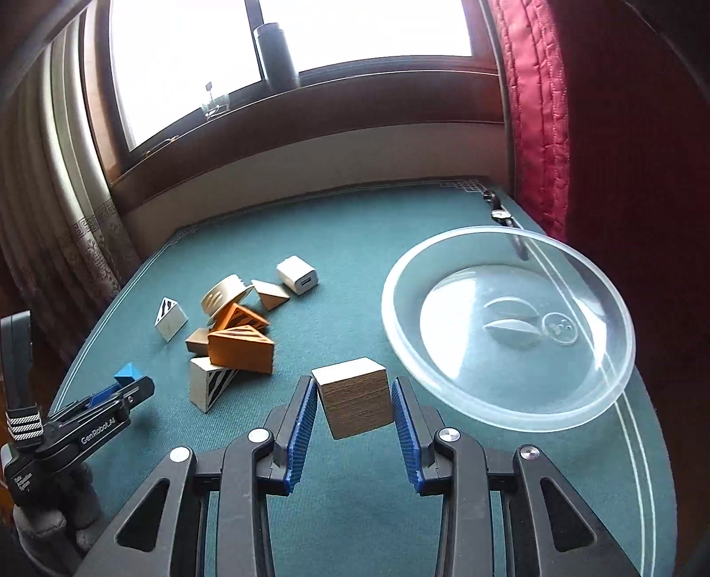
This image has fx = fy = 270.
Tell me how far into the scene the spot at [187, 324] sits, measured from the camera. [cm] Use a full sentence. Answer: Along the camera's viewing axis, the spot at [187, 324] is 29.5 centimeters out.
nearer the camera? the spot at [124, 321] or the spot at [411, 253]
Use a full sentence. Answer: Between the spot at [124, 321] and the spot at [411, 253], the one that comes first in depth is the spot at [411, 253].
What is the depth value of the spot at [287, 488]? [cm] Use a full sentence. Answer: The spot at [287, 488] lies at roughly 6.4 centimeters from the camera.
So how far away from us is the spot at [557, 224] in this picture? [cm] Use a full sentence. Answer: From the lens, the spot at [557, 224] is about 29.5 centimeters away.
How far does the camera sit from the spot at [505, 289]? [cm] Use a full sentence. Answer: The estimated depth of the spot at [505, 289] from the camera is 24.3 centimeters.
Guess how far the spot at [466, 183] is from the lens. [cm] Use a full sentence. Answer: The z-distance from the camera to the spot at [466, 183] is 45.8 centimeters.
